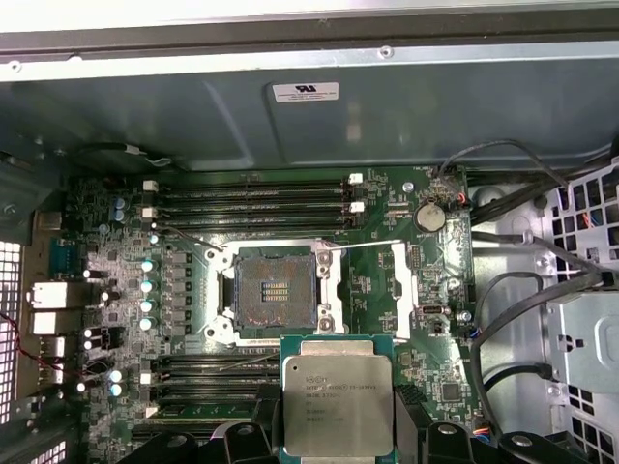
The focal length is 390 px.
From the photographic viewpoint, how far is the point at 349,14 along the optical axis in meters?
0.139

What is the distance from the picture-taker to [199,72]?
141mm

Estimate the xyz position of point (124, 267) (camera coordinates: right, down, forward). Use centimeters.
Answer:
(-13.6, 2.2, 28.3)

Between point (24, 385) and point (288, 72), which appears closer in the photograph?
point (288, 72)

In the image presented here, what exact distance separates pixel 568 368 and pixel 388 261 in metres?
0.124

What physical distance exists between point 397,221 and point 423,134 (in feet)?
0.229

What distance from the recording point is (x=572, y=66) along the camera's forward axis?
5.64 inches

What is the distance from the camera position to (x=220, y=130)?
0.223 meters

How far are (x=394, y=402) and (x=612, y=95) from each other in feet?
0.574

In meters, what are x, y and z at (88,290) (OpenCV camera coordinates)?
(-0.160, 0.038, 0.277)

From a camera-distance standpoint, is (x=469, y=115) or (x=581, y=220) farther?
(x=581, y=220)

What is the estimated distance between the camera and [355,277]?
27.7 cm

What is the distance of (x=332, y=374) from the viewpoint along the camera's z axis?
0.142 metres

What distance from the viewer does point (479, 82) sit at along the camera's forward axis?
0.161m

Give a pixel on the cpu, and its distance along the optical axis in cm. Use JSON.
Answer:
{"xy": [338, 396], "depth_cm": 14.0}

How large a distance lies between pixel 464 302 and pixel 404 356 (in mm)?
58

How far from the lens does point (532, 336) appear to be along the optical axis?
28.1 centimetres

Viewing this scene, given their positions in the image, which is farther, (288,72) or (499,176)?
(499,176)
